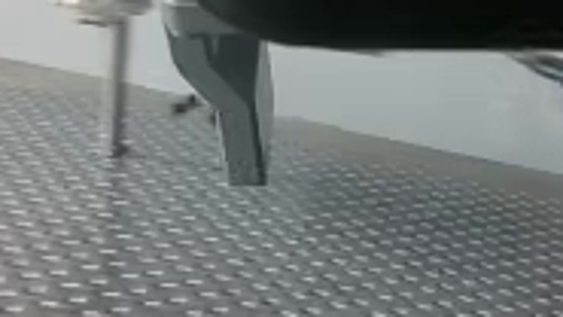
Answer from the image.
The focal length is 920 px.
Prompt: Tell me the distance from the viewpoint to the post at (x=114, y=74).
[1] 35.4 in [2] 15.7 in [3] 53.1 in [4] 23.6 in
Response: [4]

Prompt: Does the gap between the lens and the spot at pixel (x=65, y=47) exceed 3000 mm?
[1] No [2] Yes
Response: [1]

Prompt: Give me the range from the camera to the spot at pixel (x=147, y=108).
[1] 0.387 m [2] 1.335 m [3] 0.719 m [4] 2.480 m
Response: [3]

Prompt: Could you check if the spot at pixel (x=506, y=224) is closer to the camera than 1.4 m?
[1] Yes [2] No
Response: [1]

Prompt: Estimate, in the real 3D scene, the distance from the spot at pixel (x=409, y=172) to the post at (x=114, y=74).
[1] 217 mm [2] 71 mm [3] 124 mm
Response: [1]

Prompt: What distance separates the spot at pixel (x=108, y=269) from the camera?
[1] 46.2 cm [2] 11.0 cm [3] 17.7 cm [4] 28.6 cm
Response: [1]

